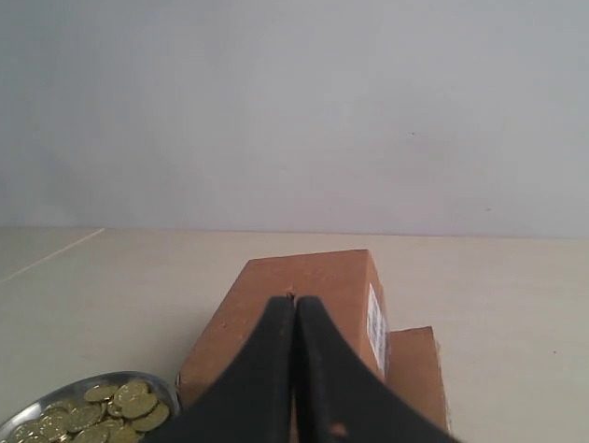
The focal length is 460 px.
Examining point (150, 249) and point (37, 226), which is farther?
point (37, 226)

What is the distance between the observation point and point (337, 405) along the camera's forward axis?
71mm

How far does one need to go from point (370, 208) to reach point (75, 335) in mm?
472

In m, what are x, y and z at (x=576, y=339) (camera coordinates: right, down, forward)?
(0.268, 0.112, 0.448)

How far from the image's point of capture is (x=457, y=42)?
22.98 inches

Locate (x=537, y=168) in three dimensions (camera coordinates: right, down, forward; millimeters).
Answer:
(318, -69, 607)

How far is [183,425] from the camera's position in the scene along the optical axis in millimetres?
65

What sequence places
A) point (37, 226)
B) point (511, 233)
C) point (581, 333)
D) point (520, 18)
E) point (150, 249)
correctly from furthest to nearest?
point (37, 226) → point (150, 249) → point (511, 233) → point (520, 18) → point (581, 333)

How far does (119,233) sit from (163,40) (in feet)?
1.474

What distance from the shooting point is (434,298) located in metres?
0.559

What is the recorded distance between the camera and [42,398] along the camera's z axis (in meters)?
0.495

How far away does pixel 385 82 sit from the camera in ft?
2.120

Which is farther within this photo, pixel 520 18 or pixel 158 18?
pixel 158 18

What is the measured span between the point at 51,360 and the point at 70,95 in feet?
1.920

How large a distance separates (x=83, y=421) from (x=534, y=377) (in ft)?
1.381

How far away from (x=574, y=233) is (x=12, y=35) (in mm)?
1095

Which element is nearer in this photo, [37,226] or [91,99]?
[91,99]

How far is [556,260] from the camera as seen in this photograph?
0.586m

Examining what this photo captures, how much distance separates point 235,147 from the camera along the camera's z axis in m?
0.818

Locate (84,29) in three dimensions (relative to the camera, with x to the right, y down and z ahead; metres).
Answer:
(-0.395, -0.361, 0.858)

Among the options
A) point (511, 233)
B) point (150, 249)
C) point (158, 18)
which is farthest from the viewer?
point (150, 249)

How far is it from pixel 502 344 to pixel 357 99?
1.265 feet

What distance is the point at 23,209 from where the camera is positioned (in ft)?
4.012
